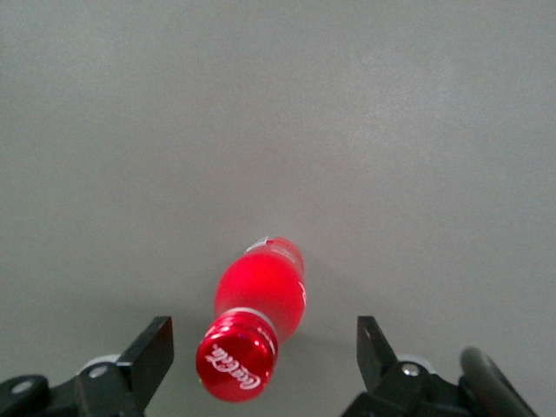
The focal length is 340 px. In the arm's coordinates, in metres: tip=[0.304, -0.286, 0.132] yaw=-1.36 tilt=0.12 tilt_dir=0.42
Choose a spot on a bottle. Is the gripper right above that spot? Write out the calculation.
Bottle: pixel (230, 343)
Going straight down, the gripper lands at: (260, 323)
Error right in the picture ≈ -0.005 m
Error up in the picture ≈ 0.012 m (measured parallel to the ground, though from here the point appears below the landing spot)
Picture right, in the arm's axes = (cos(yaw), sin(yaw)) = (cos(-1.36), sin(-1.36)) = (0.209, -0.978)
Picture up, in the arm's axes = (-sin(yaw), cos(yaw)) = (0.978, 0.209)
Move = error right × picture right + error up × picture up = -0.005 × (0.209, -0.978) + 0.012 × (0.978, 0.209) = (0.011, 0.007) m
Goal = tip + move = (0.304, -0.286) + (0.011, 0.007) = (0.315, -0.279) m
Length of the move = √(0.011² + 0.007²) = 0.013 m
Lined up (within 0.02 m)? 0.013 < 0.02, so yes
